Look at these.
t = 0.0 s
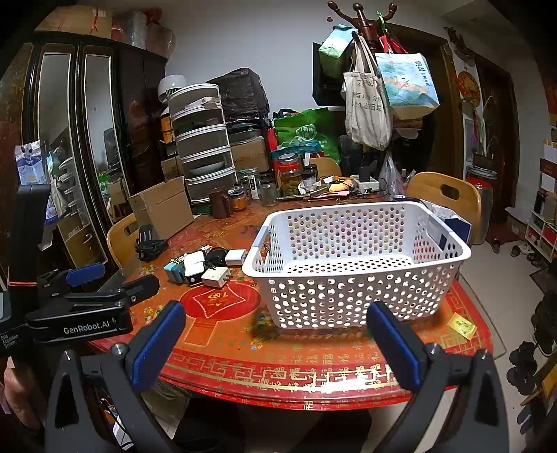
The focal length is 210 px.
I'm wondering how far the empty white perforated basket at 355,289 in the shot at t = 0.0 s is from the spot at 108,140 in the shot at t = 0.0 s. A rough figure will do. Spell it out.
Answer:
Two hundred twelve centimetres
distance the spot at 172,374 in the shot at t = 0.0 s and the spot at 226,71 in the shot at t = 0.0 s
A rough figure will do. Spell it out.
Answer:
One hundred eighty-eight centimetres
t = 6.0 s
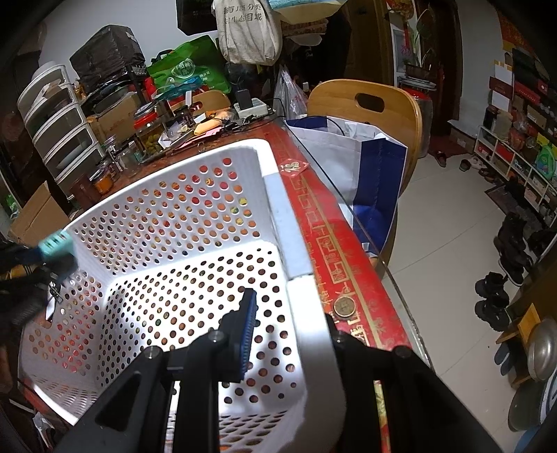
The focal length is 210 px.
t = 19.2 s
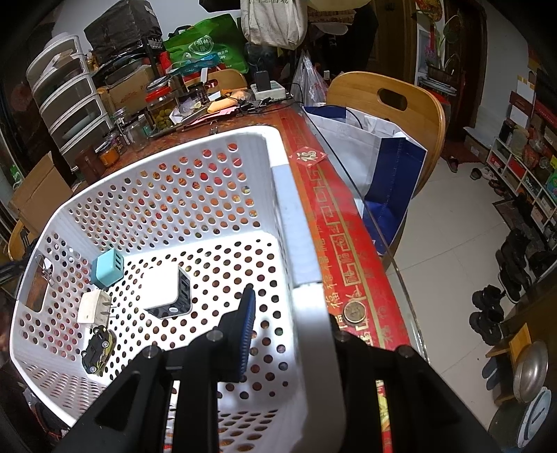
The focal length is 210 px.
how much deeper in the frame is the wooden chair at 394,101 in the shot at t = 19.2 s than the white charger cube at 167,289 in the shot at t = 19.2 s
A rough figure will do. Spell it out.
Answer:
Twenty-five centimetres
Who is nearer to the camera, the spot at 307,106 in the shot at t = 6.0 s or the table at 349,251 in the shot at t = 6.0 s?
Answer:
The table at 349,251 in the shot at t = 6.0 s
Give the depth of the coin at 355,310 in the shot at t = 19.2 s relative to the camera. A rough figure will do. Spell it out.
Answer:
Eighteen centimetres
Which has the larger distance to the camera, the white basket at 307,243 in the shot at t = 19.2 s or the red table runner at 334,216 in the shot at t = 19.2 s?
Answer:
The red table runner
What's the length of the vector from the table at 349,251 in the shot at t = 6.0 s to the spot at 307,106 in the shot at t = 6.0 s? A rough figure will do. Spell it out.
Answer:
Fifty-six centimetres
